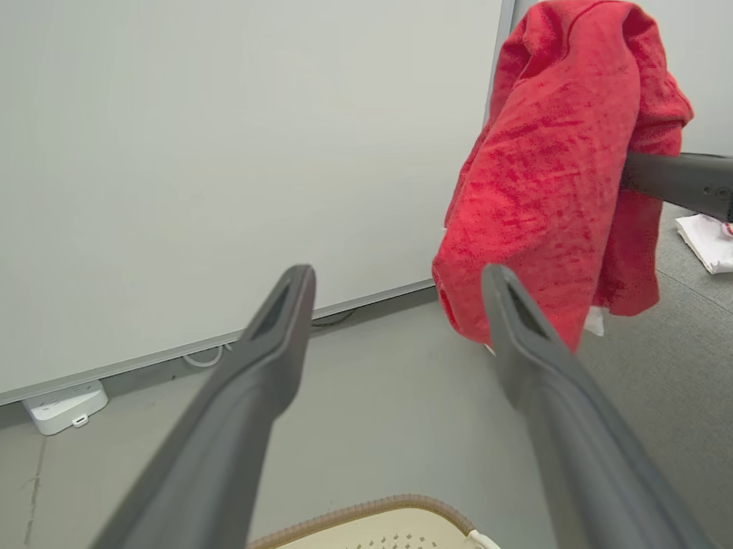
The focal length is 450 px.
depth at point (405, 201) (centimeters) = 75.9
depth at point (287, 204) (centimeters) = 67.1
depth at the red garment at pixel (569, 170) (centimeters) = 16.5
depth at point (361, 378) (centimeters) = 77.6
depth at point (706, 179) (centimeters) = 16.1
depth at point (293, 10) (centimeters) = 53.6
